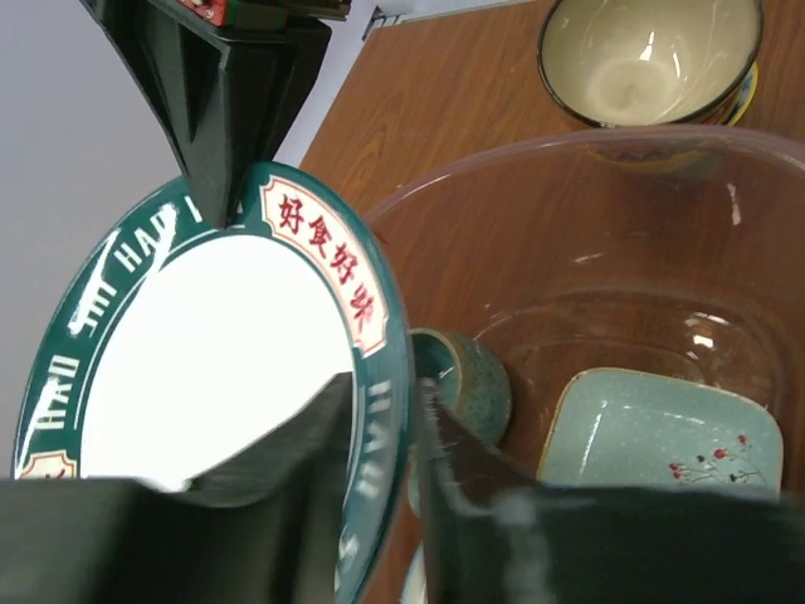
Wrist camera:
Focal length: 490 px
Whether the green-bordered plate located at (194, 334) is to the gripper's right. No
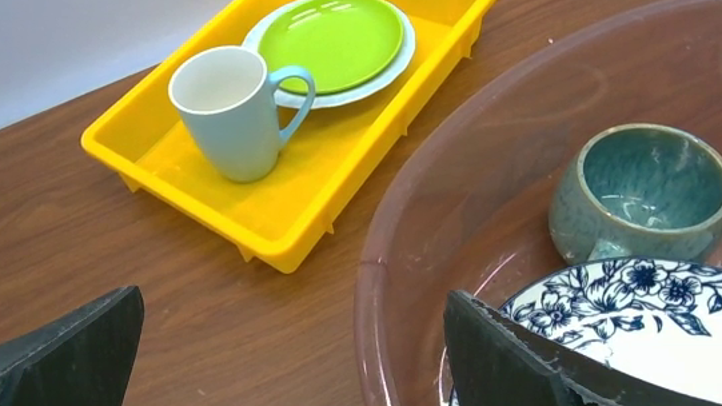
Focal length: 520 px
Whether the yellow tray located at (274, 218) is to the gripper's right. No
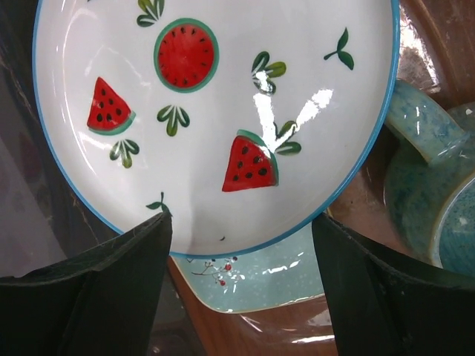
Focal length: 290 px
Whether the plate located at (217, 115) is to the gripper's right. No
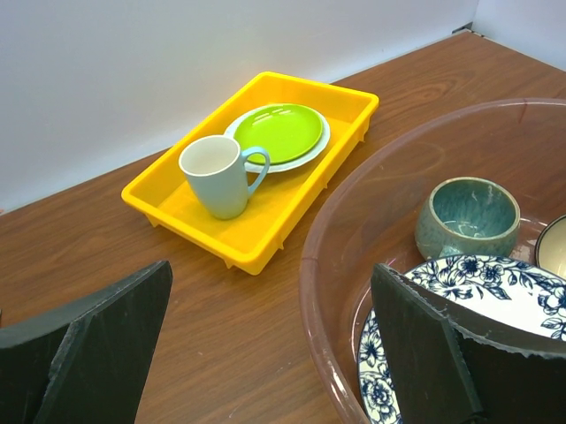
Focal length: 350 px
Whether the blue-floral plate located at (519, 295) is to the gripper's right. Yes
